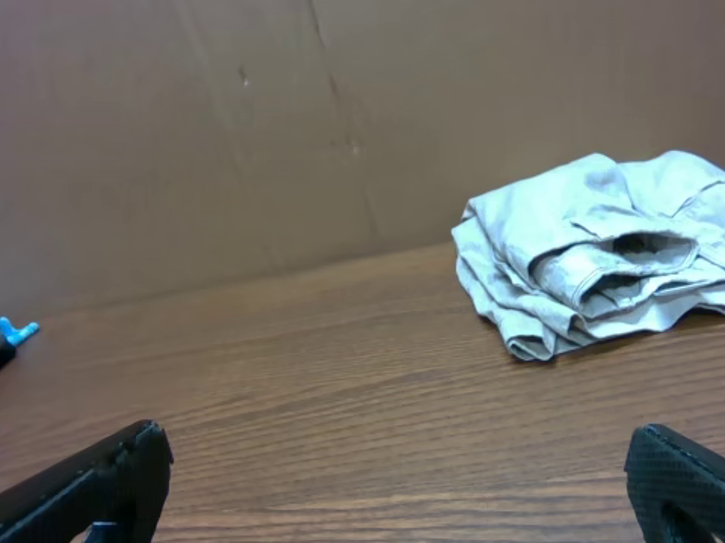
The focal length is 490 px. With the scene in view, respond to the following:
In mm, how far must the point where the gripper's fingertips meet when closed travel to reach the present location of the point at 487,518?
220

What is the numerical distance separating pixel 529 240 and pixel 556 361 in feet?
0.358

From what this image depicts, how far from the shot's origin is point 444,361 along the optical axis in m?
0.414

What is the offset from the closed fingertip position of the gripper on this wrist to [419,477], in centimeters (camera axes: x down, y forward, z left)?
(9.9, 21.9, -3.0)

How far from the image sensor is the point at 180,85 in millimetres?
592

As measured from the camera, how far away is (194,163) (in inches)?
24.96

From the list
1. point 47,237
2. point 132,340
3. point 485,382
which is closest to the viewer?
point 485,382

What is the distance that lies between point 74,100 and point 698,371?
70.7cm

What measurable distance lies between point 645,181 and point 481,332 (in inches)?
9.87

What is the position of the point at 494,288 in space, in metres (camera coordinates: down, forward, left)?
(0.016, 0.456, -0.125)

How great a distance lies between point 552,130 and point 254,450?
0.474 meters

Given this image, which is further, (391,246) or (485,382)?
(391,246)

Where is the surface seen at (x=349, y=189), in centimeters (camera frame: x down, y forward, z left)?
(-10.5, 63.0, 1.5)

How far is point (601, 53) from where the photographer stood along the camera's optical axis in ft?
1.731

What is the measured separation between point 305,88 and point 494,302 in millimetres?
337

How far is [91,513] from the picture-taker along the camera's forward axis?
76mm

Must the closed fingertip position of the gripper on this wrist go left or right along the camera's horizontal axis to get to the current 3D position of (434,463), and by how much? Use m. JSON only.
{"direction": "right", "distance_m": 0.041}

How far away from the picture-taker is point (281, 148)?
61.5 centimetres

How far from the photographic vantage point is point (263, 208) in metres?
0.653

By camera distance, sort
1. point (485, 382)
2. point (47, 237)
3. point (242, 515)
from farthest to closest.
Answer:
point (47, 237) > point (485, 382) > point (242, 515)

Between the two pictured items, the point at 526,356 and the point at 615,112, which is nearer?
the point at 526,356

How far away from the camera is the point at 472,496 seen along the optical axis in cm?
29.1

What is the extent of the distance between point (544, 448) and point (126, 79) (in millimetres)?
597

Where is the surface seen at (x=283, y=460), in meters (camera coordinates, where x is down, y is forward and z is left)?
(0.139, 0.363, 0.057)

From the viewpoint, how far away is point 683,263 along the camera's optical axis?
0.401 m

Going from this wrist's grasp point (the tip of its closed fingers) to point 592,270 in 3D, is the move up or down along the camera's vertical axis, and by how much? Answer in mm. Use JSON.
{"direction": "up", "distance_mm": 35}

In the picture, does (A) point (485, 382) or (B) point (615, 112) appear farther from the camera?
(B) point (615, 112)
